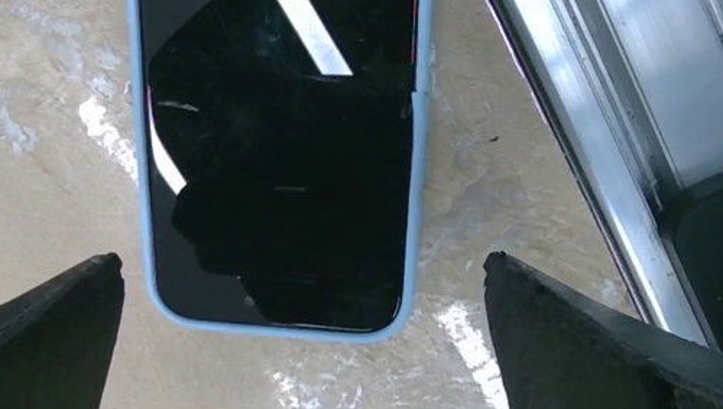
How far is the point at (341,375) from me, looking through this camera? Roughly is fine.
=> 19 cm
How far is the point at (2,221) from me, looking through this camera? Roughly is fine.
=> 18 cm
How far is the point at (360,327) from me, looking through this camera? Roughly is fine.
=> 17 cm
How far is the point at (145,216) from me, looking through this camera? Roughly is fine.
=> 17 cm
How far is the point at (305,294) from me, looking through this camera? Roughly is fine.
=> 17 cm
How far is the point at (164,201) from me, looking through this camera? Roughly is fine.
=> 17 cm
